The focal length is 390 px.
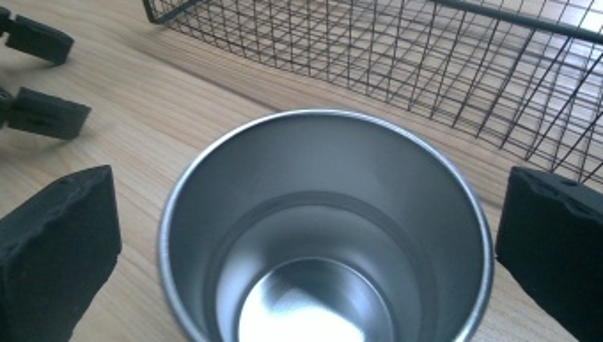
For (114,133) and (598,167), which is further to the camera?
(114,133)

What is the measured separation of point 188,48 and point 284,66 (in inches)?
3.21

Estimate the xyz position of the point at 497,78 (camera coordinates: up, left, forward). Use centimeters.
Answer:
(6.0, -12.5, 25.4)

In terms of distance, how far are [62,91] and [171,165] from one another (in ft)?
0.401

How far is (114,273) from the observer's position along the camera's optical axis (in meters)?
0.175

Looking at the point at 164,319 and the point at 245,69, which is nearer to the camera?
the point at 164,319

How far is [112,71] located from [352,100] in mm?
179

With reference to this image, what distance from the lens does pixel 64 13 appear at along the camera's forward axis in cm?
34.1

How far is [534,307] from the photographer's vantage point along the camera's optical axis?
165 millimetres

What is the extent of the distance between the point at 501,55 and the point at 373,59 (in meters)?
0.086

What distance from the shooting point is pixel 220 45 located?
293mm

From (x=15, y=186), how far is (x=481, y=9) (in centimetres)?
25.3

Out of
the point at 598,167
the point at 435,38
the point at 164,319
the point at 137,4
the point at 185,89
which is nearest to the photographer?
the point at 164,319

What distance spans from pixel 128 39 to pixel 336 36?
17.0 cm

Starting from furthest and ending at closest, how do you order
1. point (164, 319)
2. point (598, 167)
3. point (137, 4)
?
point (137, 4) > point (598, 167) > point (164, 319)

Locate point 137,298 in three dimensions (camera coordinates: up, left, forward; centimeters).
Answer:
(-5.7, 7.3, 16.8)

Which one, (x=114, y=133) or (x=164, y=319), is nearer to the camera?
(x=164, y=319)

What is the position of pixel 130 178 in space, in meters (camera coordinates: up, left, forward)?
(-0.004, 0.097, 0.211)

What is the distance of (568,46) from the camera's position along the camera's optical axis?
0.271 meters

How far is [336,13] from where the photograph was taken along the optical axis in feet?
1.038

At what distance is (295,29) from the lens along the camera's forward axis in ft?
0.994

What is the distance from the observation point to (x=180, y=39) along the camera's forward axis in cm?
30.1

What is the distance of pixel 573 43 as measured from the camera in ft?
0.898
